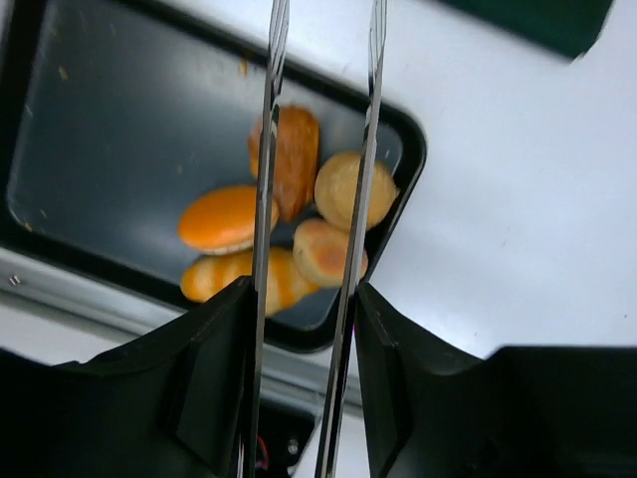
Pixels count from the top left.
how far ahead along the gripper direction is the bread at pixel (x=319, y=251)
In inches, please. 4.4 inches
